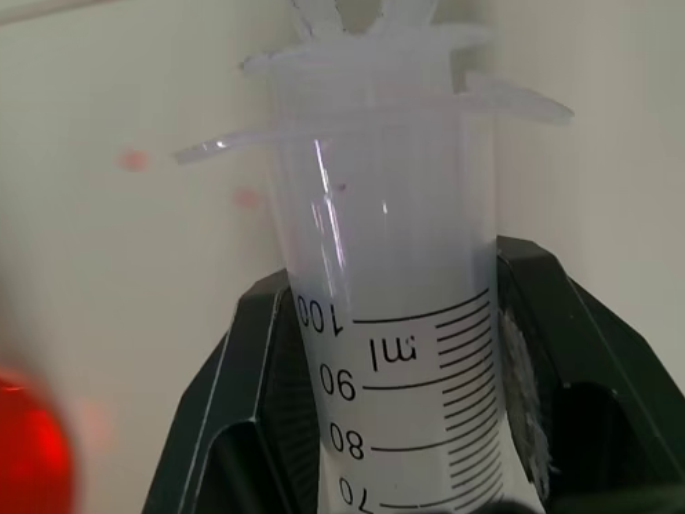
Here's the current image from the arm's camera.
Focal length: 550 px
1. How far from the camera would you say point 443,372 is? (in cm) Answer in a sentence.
The depth at point 443,372 is 7.7 centimetres.
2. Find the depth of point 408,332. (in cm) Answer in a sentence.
Point 408,332 appears at a camera distance of 7.5 centimetres.
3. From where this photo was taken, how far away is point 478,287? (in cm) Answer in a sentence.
The distance from the camera to point 478,287 is 7.7 centimetres.
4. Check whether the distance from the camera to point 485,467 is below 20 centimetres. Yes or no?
Yes.
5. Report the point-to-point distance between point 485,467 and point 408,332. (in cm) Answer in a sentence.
The real-world distance between point 485,467 and point 408,332 is approximately 2.8 centimetres.
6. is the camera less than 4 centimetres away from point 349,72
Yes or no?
No.
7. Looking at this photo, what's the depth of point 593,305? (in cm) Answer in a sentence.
The camera is separated from point 593,305 by 6.9 centimetres.
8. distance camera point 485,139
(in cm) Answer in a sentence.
The camera's distance to point 485,139 comes out to 7.4 centimetres.
